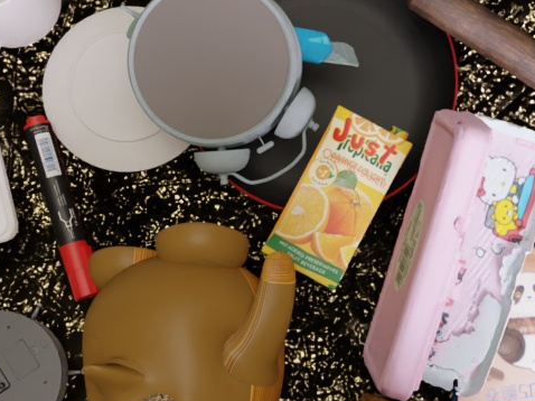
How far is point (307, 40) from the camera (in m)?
0.756
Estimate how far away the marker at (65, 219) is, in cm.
78.7
